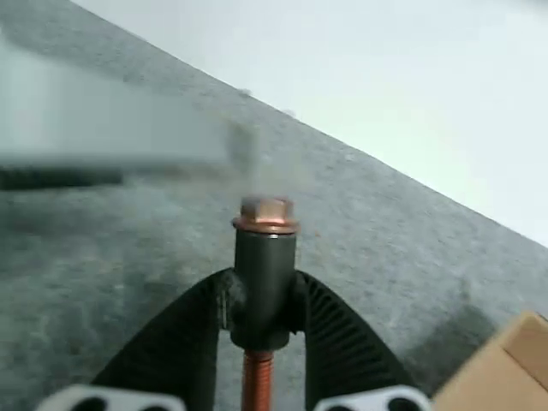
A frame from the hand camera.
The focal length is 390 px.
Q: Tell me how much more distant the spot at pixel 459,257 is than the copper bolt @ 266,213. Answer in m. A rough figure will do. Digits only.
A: 0.24
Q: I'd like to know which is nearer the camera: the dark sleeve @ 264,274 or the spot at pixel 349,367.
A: spot at pixel 349,367
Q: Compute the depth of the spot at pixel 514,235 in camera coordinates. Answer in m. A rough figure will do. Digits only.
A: 0.42
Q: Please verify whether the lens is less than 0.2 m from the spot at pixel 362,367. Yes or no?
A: Yes
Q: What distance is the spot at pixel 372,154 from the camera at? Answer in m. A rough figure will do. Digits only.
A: 0.46
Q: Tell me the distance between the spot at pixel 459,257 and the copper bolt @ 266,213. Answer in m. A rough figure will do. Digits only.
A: 0.30
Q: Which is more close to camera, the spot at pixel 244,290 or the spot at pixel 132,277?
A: spot at pixel 244,290
